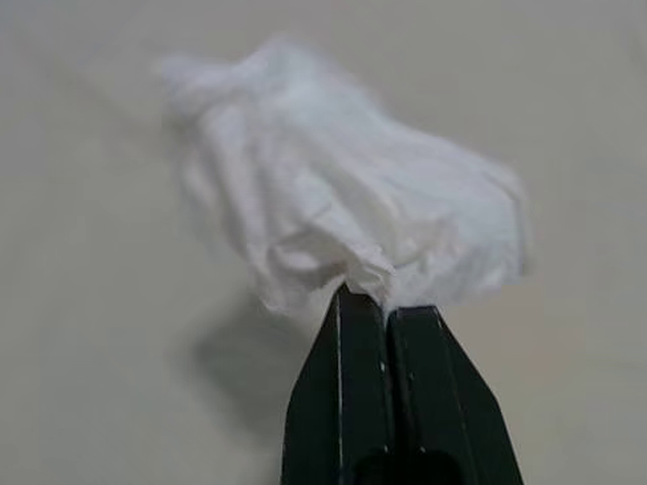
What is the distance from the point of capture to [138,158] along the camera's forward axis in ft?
1.026

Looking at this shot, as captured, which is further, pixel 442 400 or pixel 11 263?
pixel 11 263

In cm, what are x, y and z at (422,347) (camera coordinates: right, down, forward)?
(1.4, 1.5, 7.9)

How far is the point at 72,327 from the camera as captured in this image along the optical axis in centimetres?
23.5

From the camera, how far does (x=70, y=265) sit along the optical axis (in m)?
0.257

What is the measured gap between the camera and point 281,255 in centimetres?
11.0

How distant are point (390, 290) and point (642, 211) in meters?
0.265

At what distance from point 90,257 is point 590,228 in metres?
0.255

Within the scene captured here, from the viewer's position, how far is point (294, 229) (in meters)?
0.108

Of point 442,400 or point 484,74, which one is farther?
point 484,74

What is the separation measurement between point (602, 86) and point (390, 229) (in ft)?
1.181

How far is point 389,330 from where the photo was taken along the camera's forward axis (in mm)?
86

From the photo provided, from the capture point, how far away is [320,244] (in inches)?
4.18

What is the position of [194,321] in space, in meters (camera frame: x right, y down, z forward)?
(-0.056, 0.034, 0.238)

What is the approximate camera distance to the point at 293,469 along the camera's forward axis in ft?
0.214

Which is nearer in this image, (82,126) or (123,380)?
(123,380)

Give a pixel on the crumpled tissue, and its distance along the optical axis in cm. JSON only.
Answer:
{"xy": [332, 202], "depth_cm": 11.2}

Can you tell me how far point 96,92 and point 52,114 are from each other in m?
0.033
